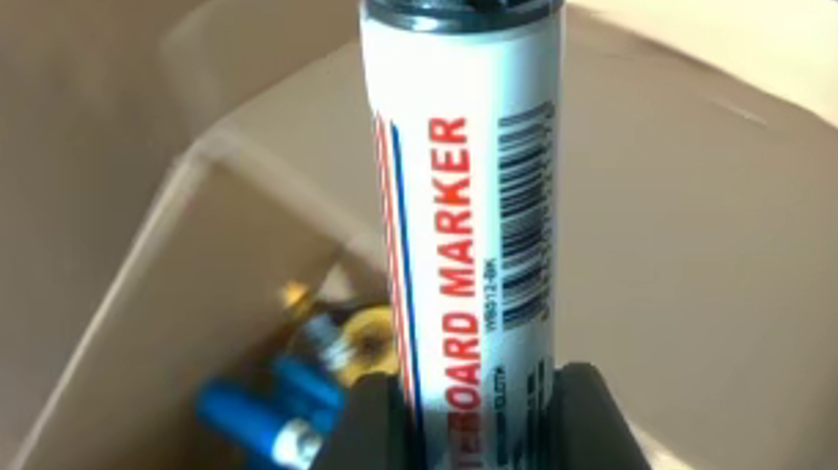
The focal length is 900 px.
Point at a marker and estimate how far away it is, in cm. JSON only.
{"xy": [462, 4], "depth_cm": 6.4}
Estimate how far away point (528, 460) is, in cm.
7.1
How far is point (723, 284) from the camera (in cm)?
23.4
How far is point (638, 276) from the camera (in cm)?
23.6
